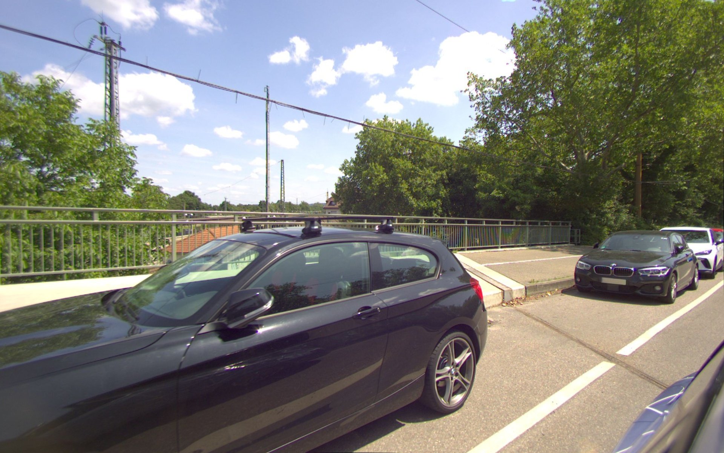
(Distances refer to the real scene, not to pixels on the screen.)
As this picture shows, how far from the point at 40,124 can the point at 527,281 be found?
1178 centimetres

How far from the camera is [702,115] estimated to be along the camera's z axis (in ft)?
71.3

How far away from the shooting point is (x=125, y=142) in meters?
11.1

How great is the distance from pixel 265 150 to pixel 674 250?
5247cm

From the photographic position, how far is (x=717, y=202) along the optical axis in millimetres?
51665

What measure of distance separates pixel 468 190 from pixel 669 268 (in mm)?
15883

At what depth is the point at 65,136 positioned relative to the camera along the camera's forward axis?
9885 mm

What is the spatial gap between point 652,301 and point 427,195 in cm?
1530

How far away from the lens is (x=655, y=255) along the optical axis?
766 centimetres

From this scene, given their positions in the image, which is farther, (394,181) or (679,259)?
(394,181)

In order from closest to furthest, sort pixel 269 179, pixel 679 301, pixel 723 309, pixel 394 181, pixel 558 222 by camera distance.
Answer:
pixel 723 309, pixel 679 301, pixel 558 222, pixel 394 181, pixel 269 179

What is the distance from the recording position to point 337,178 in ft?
181

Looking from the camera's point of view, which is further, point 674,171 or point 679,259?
point 674,171

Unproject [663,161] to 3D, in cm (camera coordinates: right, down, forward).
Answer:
(2607, -497, 3183)

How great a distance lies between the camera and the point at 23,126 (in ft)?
28.5

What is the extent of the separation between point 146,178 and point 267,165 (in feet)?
139

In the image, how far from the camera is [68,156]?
9.44 metres

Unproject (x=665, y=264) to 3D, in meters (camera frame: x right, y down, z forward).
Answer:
(6.02, 0.80, 7.31)

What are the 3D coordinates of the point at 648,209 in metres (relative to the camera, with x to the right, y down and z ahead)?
(24.49, -1.04, 31.44)

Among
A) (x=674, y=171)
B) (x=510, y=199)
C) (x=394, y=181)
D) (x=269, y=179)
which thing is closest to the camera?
(x=510, y=199)

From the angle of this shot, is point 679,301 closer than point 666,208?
Yes

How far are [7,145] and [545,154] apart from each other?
29844 mm

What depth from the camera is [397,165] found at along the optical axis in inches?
1884
